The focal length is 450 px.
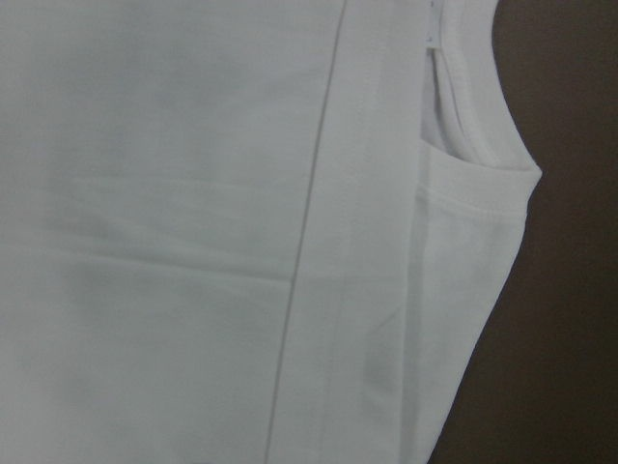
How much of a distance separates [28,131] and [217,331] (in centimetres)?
12.7

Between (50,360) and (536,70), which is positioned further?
(536,70)

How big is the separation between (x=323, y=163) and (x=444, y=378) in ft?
0.377

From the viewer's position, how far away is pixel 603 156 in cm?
23.3

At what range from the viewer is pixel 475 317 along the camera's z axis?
212 millimetres

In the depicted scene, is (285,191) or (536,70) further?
(536,70)

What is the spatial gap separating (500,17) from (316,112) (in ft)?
0.380

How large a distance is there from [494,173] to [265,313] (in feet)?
0.428

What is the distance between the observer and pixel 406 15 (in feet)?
0.748

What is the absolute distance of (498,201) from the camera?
21.9 centimetres

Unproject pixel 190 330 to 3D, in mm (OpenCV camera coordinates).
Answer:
(-54, 45, 200)

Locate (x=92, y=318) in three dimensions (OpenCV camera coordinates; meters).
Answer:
(-0.096, 0.039, 0.197)

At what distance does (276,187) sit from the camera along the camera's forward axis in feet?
0.697

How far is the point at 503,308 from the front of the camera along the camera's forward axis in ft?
0.708

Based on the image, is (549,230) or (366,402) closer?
(366,402)

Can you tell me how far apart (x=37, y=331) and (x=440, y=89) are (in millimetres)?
221

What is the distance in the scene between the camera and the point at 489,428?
0.679 ft

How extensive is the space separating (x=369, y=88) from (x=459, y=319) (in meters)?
0.120

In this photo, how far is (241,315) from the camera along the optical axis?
20.3 cm

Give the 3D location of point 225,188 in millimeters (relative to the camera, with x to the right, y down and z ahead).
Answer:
(-40, -20, 210)

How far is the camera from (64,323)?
0.644 feet
